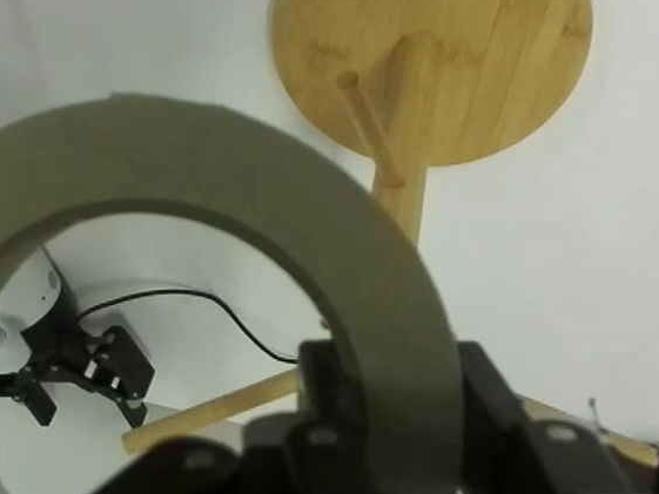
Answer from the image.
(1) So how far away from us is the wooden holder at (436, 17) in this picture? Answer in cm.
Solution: 45.0 cm
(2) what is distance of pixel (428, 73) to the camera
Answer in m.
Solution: 0.471 m
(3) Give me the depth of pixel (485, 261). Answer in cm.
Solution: 58.4 cm
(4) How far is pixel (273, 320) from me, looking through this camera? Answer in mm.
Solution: 679 mm
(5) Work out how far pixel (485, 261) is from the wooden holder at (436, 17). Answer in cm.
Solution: 19.0 cm
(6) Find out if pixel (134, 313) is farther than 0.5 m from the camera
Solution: Yes
